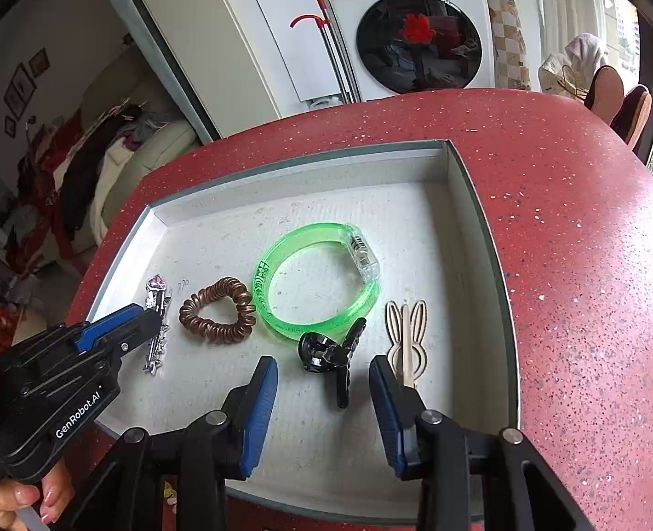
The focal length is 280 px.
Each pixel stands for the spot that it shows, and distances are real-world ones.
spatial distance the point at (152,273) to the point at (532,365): 29.6 centimetres
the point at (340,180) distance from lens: 21.1 centimetres
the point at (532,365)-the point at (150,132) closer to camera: the point at (532,365)
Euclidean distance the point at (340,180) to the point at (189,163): 29.6 centimetres
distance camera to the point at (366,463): 10.2 centimetres
